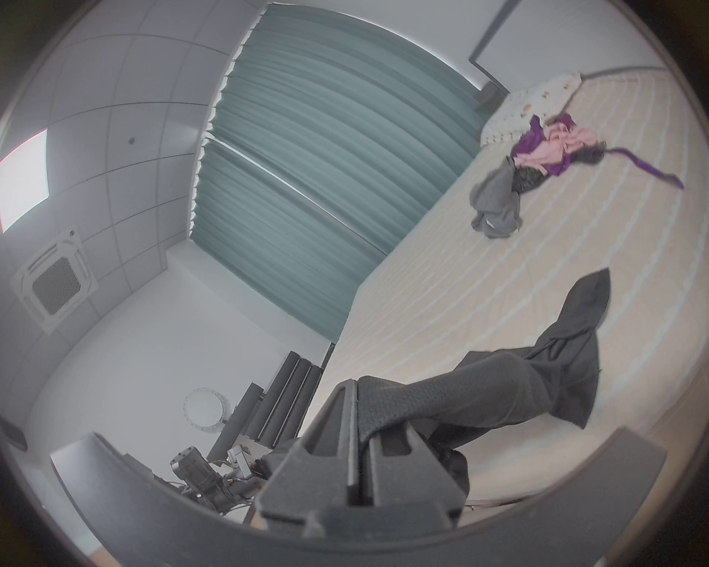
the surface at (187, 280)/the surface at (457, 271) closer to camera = the surface at (457, 271)
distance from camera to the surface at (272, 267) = 2.36 m
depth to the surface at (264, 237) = 2.12 m
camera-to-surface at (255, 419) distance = 1.65 m
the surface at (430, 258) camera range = 0.80 m
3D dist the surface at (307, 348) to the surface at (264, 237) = 1.61 m
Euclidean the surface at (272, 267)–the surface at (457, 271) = 2.27 m
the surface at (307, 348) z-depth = 2.64 m
